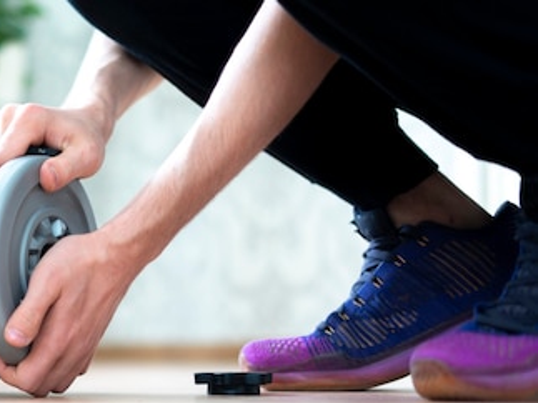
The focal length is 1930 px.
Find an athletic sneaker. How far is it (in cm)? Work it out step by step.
Pixel: (393, 303)
Opposite edges: (267, 387), (517, 213)
Apparent span = √((517 − 267)² + (387 − 213)²) = 305 px
Real span ≈ 25.0 cm
Distance from the camera = focal length × real span / apparent span = 1930 × 25.0 / 305 = 158.2 cm
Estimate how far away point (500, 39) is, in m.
1.383
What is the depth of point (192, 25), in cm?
160.2
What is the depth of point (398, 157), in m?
1.607
